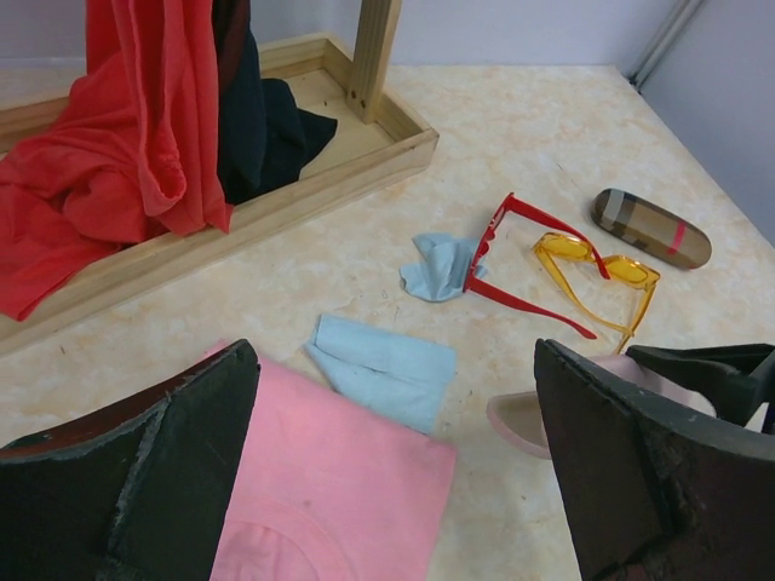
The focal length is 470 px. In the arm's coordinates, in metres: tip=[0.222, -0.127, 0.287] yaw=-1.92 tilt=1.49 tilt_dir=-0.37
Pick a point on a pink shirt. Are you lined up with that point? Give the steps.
Pink shirt: pixel (340, 493)
Going straight down, the gripper lands at: (329, 508)
Error right in the picture ~ 0.008 m
Error up in the picture ~ 0.011 m
Picture right, in the arm's axes = (cos(yaw), sin(yaw)) = (cos(-1.92), sin(-1.92)) = (-0.342, -0.940)
Picture up, in the arm's axes = (-sin(yaw), cos(yaw)) = (0.940, -0.342)
Move = error right * picture right + error up * picture up = 0.008 * (-0.342, -0.940) + 0.011 * (0.940, -0.342) = (0.008, -0.011) m
Goal = tip + move = (0.222, -0.127) + (0.008, -0.011) = (0.230, -0.138) m
Length of the move = sqrt(0.008**2 + (-0.011)**2) = 0.014 m
Lined up (within 0.02 m)? 0.014 < 0.02, so yes
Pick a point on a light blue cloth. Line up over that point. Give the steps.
Light blue cloth: pixel (396, 374)
Going straight down, the gripper lands at: (329, 508)
Error right in the picture ~ 0.053 m
Error up in the picture ~ 0.123 m
Picture right, in the arm's axes = (cos(yaw), sin(yaw)) = (cos(-1.92), sin(-1.92)) = (-0.342, -0.940)
Picture up, in the arm's axes = (-sin(yaw), cos(yaw)) = (0.940, -0.342)
Move = error right * picture right + error up * picture up = 0.053 * (-0.342, -0.940) + 0.123 * (0.940, -0.342) = (0.097, -0.092) m
Goal = tip + move = (0.222, -0.127) + (0.097, -0.092) = (0.319, -0.219) m
Length of the move = sqrt(0.097**2 + (-0.092)**2) = 0.134 m
Lined up before moving (within 0.02 m)? 0.134 >= 0.02, so no
